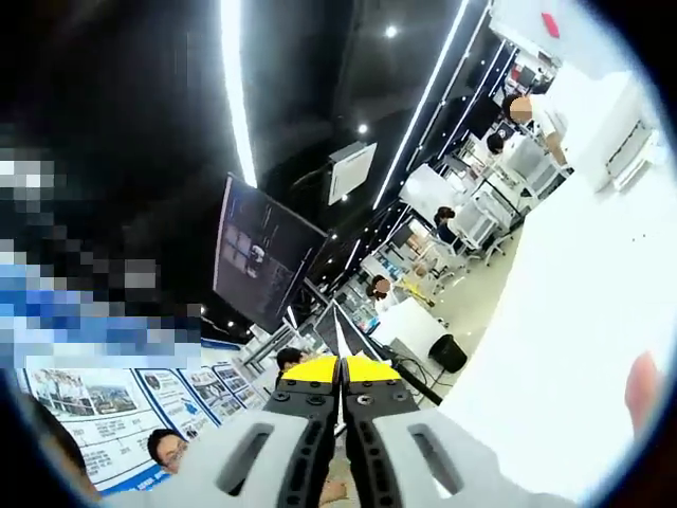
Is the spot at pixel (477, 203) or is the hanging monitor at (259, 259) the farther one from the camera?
The spot at pixel (477, 203)
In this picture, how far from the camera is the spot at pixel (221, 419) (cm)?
~176 cm
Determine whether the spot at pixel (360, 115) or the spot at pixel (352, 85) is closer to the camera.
The spot at pixel (352, 85)
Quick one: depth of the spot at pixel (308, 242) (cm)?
~60 cm
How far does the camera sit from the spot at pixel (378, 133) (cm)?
~345 cm
